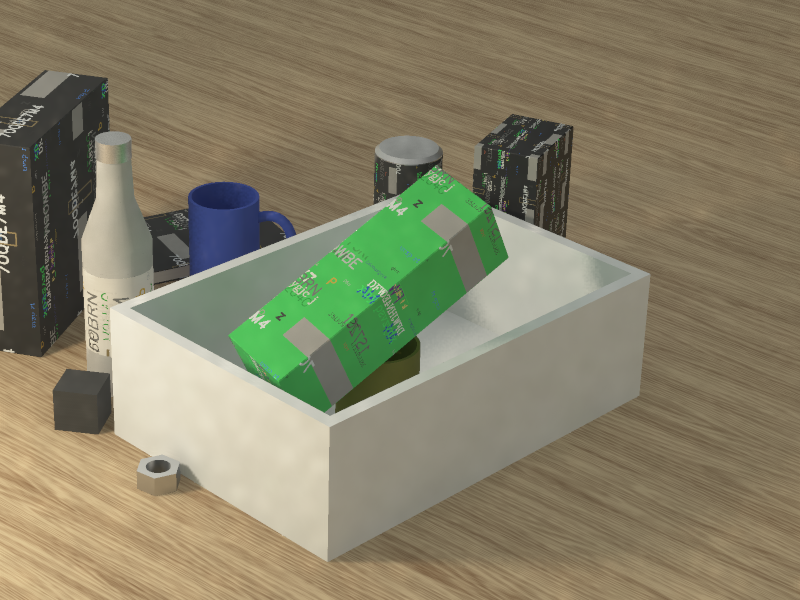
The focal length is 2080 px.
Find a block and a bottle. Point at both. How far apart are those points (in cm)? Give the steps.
Block: at (82, 401), depth ≈ 173.6 cm
Bottle: at (113, 248), depth ≈ 174.2 cm
Difference across the image ≈ 13.1 cm
Depth difference = 174.2 - 173.6 = 0.6 cm
Distance = sqrt(difference across the image^2 + depth difference^2) = sqrt(13.1^2 + 0.6^2) = 13.1 cm
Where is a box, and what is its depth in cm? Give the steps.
Pixel: (373, 292)
Edges: (266, 381), (485, 202)
Span in pixels = sqrt((485 - 266)^2 + (381 - 202)^2) = 283 px
Physical span ≈ 22.6 cm
Depth = focal length * physical span / span in pixels = 2080 * 22.6 / 283 = 166.1 cm
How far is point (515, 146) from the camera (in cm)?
189.3
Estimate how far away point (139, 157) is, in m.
2.27
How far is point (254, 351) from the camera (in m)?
1.62
